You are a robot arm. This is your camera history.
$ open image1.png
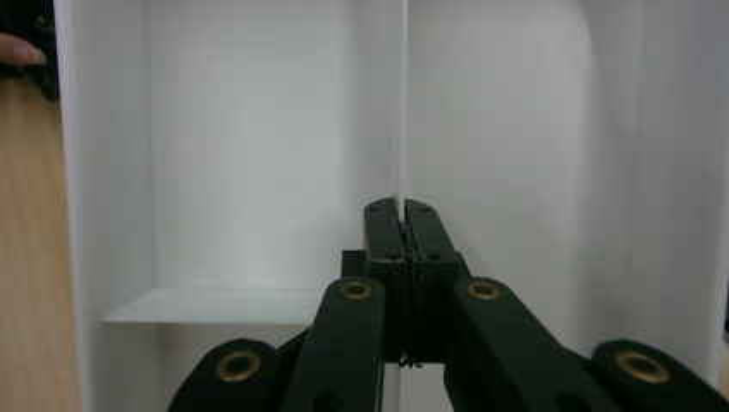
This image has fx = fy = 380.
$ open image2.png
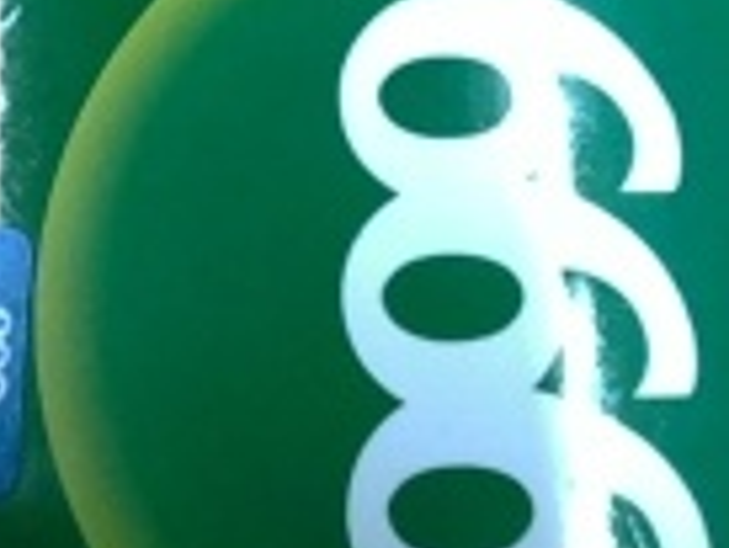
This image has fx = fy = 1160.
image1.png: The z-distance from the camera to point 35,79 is 32.4 cm.
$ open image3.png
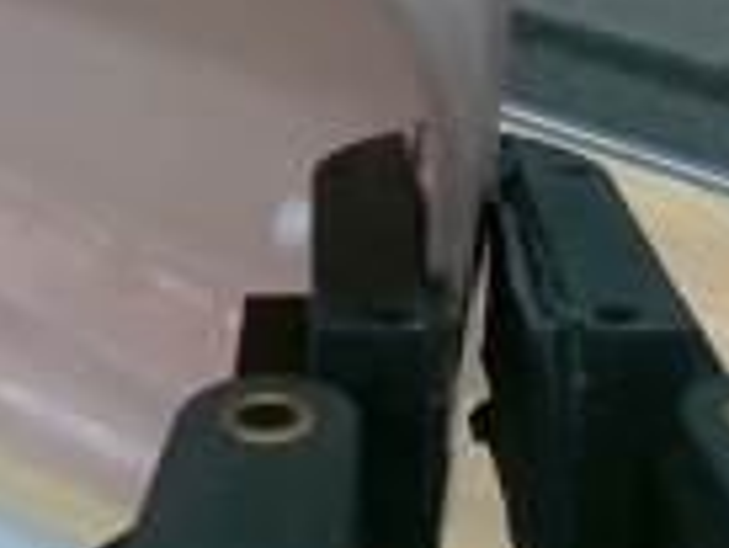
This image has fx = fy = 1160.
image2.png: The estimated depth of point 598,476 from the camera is 7.2 cm.
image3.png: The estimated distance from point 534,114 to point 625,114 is 11.3 cm.
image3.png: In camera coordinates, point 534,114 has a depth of 140.0 cm.
